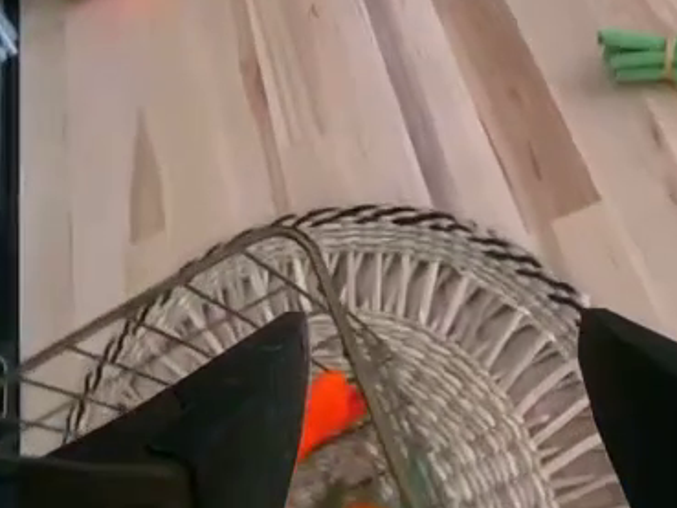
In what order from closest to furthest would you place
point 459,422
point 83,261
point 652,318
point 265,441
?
point 265,441 < point 652,318 < point 459,422 < point 83,261

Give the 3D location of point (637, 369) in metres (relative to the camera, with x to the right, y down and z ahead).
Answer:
(0.042, 0.016, 0.081)

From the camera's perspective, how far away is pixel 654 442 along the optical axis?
0.257 ft

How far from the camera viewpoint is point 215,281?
15.49 inches

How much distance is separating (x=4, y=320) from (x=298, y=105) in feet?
0.879

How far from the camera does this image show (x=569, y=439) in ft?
0.910

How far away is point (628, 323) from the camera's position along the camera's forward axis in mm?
94

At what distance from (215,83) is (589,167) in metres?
0.280

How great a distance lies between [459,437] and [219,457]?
0.836 ft

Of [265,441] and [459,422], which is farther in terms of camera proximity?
[459,422]

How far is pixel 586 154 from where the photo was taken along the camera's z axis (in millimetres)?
317

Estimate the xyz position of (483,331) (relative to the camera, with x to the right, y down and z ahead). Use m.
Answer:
(0.077, 0.040, 0.310)

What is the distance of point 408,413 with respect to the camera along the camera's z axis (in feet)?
1.033

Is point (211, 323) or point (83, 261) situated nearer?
point (211, 323)

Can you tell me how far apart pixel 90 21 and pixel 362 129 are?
0.306m

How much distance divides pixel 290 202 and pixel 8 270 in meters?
0.241

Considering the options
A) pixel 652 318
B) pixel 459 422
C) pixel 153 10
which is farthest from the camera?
pixel 153 10

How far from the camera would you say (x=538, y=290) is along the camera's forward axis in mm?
304

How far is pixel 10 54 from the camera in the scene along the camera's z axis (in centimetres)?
57.2

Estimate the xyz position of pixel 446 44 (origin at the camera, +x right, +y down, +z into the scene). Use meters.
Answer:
(0.071, -0.136, 0.377)

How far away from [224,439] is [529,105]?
319mm

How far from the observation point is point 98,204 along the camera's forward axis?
0.463 m

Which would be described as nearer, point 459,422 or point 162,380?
point 459,422
